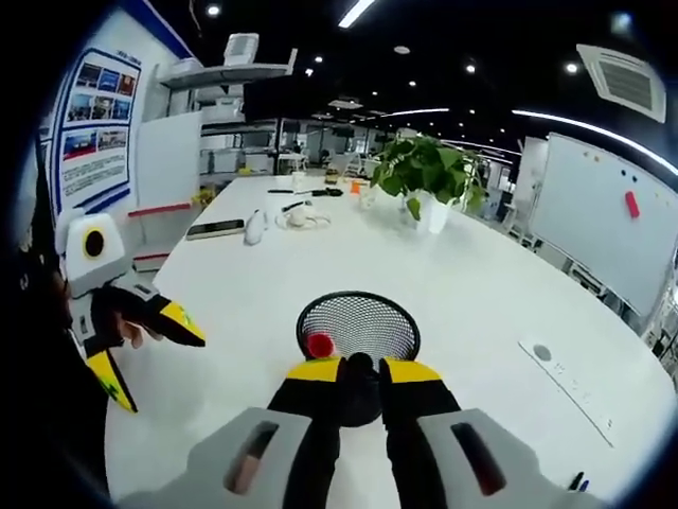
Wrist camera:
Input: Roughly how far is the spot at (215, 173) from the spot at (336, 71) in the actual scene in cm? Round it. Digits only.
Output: 317
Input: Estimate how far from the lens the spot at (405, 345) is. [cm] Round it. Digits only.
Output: 16
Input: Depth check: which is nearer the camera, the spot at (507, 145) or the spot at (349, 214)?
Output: spot at (349, 214)
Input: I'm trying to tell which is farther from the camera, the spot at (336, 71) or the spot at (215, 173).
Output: spot at (336, 71)
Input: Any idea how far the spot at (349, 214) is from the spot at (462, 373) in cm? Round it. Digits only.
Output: 63
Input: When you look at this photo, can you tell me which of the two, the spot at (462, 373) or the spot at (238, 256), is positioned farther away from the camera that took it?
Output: spot at (238, 256)
